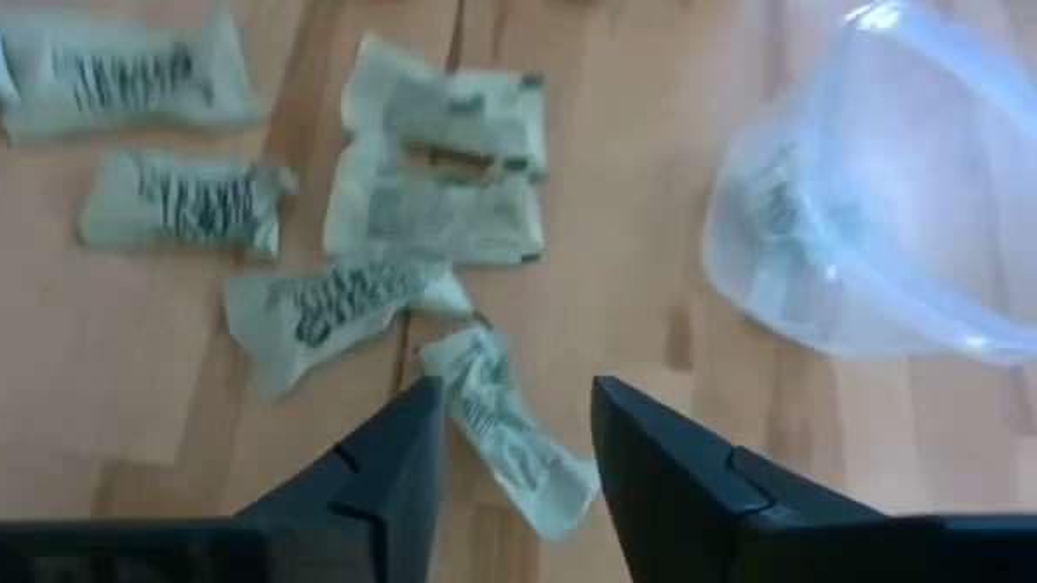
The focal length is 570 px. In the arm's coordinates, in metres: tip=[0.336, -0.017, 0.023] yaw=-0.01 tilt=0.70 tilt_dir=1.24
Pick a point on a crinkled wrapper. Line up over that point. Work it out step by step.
Crinkled wrapper: pixel (503, 418)
Spot straight below the gripper: (492, 420)
Gap right in the image ≈ 0.003 m
Gap up in the image ≈ 0.000 m
Image right, in the arm's axes = (cos(yaw), sin(yaw)) = (cos(-0.01), sin(-0.01)) = (1.000, -0.010)
Image up, in the arm's axes = (-sin(yaw), cos(yaw)) = (0.010, 1.000)
Move = gap right × image right + gap up × image up = 0.003 × (1.000, -0.010) + 0.000 × (0.010, 1.000) = (0.003, 0.000) m
New position = tip + move = (0.336, -0.017) + (0.003, 0.000) = (0.339, -0.017) m
Distance to move = √(0.003² + 0.000²) = 0.003 m
Lined up to begin with (within 0.02 m)? 0.003 < 0.02, so yes
